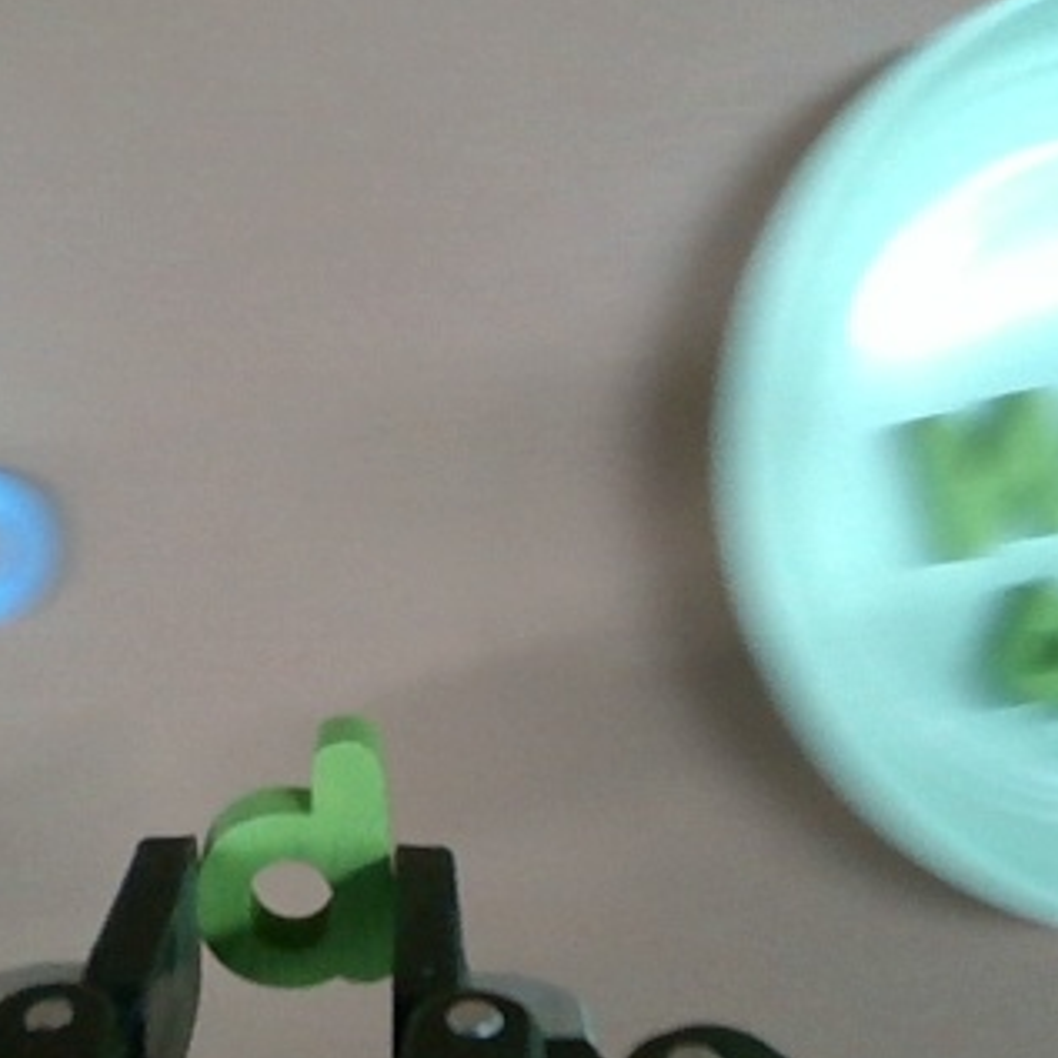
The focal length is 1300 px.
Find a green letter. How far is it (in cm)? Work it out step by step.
Location: (332, 822)
Edge pixels: (205, 852), (392, 852)
Size in pixels = 392 - 205 = 187 px
Physical size ~ 2.2 cm
Distance = focal length * physical size / size in pixels = 1300 * 2.2 / 187 = 15.3 cm
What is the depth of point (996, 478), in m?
0.278
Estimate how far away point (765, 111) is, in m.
0.280
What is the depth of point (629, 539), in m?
0.279
